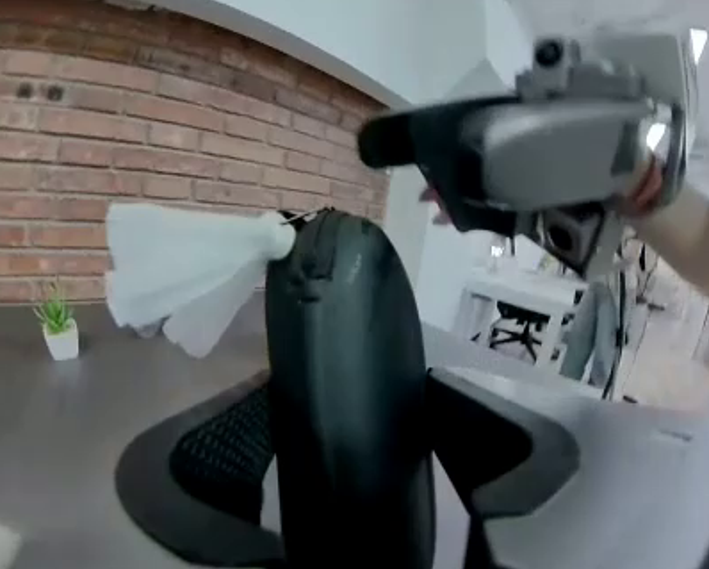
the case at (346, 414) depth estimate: 0.094 m
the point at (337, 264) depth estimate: 0.096 m
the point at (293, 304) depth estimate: 0.096 m
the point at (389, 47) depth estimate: 0.643 m
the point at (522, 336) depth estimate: 2.150 m
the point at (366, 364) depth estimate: 0.096 m
